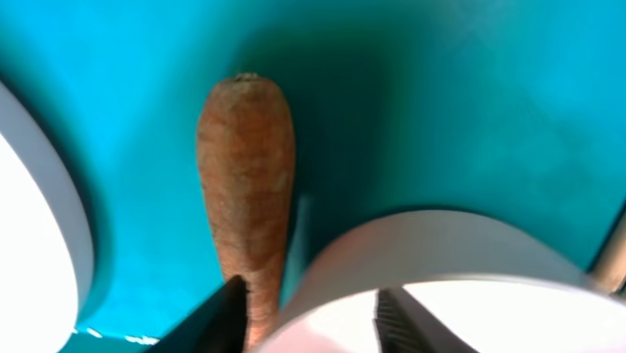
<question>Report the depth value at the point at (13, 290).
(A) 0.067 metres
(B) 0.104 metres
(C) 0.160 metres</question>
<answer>C</answer>
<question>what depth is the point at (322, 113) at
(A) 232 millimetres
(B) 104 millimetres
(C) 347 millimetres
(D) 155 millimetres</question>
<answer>B</answer>
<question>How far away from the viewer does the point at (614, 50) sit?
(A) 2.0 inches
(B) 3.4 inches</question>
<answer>B</answer>
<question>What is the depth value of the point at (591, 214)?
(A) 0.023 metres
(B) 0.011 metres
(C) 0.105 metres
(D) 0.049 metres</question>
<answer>C</answer>
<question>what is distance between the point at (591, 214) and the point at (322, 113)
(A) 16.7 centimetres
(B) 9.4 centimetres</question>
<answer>B</answer>
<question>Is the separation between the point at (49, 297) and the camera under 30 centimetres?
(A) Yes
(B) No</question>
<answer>A</answer>
